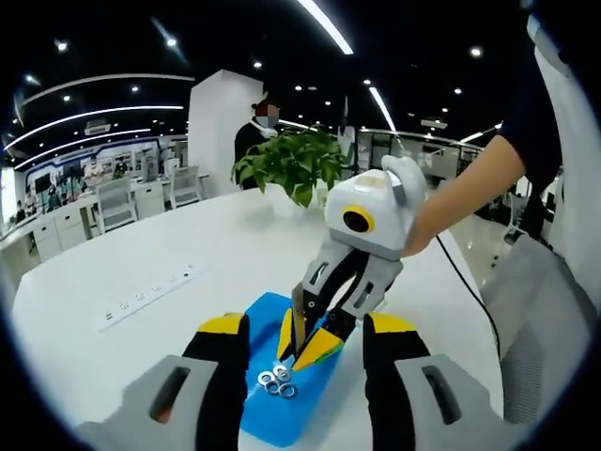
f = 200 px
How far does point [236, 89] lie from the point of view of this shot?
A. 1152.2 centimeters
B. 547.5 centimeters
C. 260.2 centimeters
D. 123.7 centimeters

C. 260.2 centimeters

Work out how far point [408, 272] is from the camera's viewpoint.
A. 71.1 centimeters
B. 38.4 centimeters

B. 38.4 centimeters

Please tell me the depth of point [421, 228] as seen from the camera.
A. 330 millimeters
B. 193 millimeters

B. 193 millimeters

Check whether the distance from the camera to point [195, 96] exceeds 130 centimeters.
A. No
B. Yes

B. Yes

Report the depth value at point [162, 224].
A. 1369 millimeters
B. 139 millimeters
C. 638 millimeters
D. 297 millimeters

C. 638 millimeters

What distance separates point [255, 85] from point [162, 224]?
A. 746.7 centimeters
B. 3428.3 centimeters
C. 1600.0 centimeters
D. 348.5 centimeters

D. 348.5 centimeters

